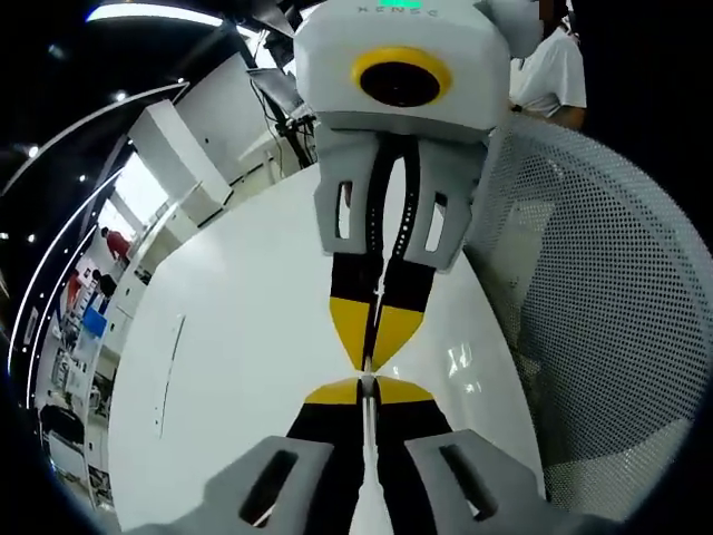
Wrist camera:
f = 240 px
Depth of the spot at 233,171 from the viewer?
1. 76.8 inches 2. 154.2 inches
2
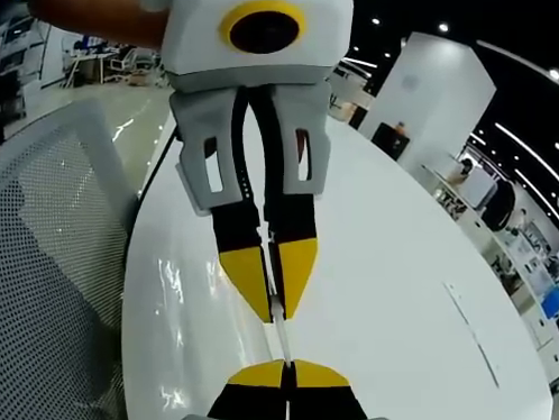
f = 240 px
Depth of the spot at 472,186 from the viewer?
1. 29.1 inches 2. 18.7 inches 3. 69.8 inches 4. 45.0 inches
3
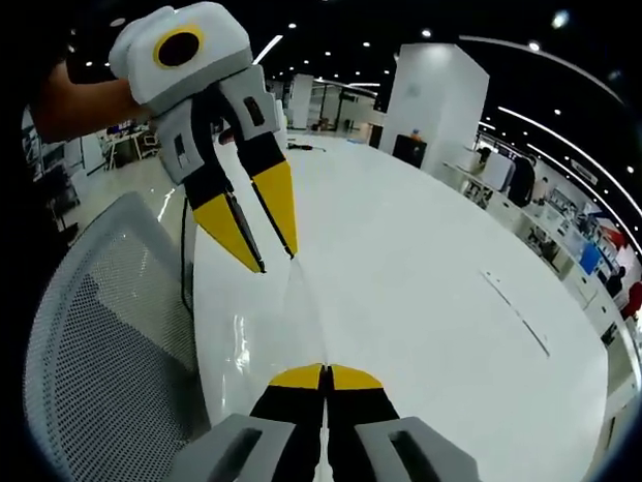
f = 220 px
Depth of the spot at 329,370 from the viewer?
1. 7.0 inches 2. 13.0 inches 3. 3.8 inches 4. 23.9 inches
3
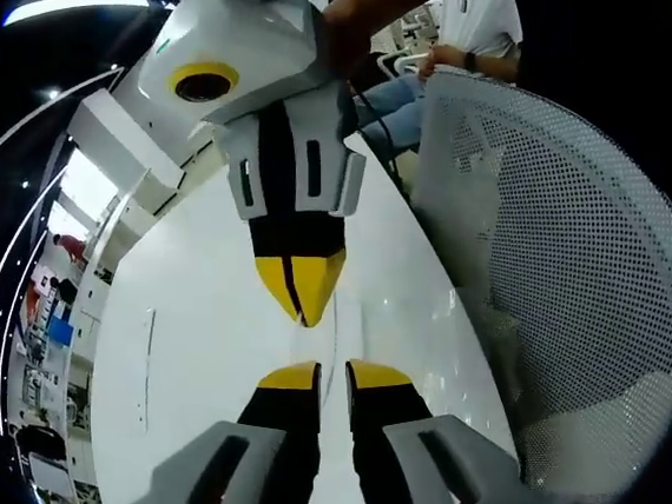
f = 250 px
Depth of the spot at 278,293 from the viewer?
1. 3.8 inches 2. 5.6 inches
2
